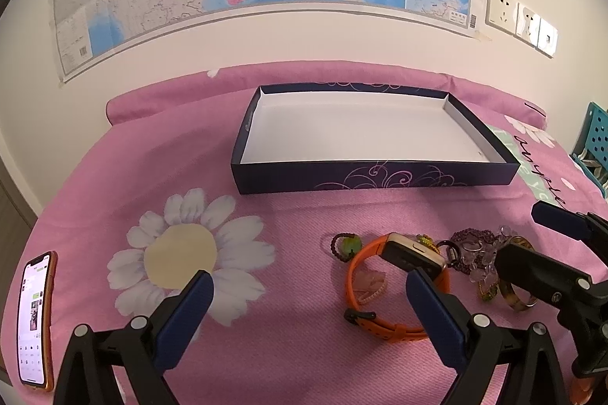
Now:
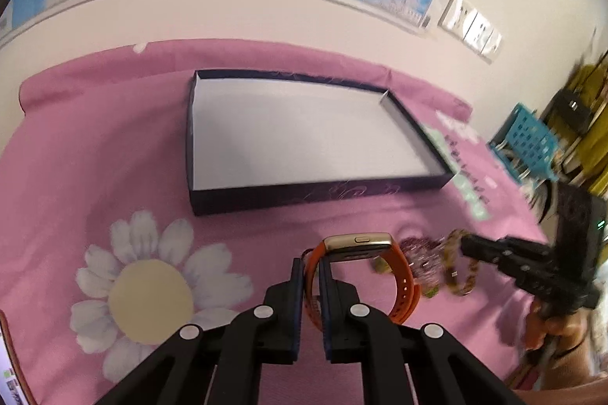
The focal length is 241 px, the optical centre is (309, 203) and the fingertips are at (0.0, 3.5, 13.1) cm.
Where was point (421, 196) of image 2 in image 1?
[483, 190]
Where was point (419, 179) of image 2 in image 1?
[476, 165]
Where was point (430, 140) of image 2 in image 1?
[495, 136]
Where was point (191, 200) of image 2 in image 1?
[234, 177]
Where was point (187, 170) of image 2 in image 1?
[234, 152]
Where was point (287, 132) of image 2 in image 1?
[342, 132]
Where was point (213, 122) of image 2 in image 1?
[271, 124]
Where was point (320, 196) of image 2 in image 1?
[363, 180]
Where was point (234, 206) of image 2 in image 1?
[275, 185]
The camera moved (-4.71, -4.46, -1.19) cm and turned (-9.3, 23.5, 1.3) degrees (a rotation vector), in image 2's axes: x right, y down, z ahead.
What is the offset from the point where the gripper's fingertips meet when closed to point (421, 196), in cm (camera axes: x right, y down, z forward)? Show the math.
Same point in image 1: (483, 190)
Lens distortion: too large to triangulate
Depth ≈ 26.2 cm
Right of the camera ≈ 13.3 cm
Down from the camera ≈ -0.9 cm
From the fingertips = (right, down, depth) - fingertips = (13.3, -0.9, 26.2) - (0.0, 3.5, 13.1) = (13.3, -4.4, 13.1) cm
Would the fingertips close on that exact spot? no
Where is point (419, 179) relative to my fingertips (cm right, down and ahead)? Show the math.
Same point in image 1: (476, 165)
Lens distortion: too large to triangulate
Depth ≈ 23.7 cm
Right of the camera ≈ 11.8 cm
Down from the camera ≈ -2.6 cm
From the fingertips = (right, down, depth) - fingertips = (11.8, -2.6, 23.7) - (0.0, 3.5, 13.1) = (11.8, -6.1, 10.6) cm
Would the fingertips close on that exact spot? no
